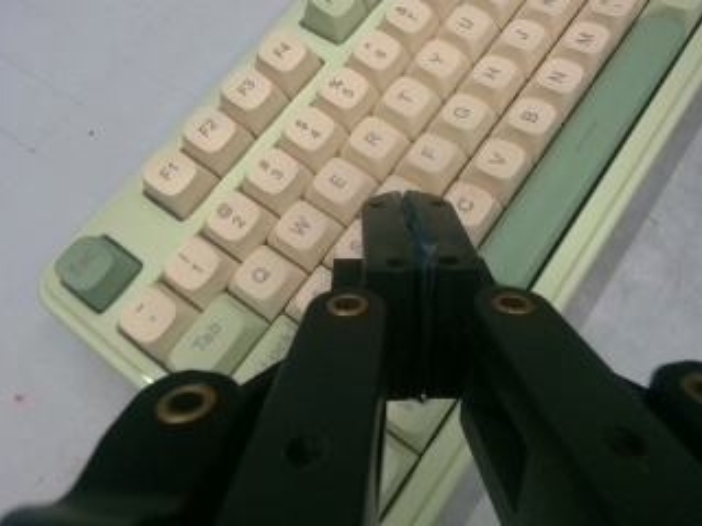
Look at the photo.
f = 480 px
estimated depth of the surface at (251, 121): 162 mm.
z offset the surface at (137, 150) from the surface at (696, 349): 71 mm.
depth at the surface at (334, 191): 149 mm.
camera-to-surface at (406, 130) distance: 157 mm.
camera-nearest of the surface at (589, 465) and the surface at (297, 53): The surface at (589, 465).
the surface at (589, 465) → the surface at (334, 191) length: 114 mm.
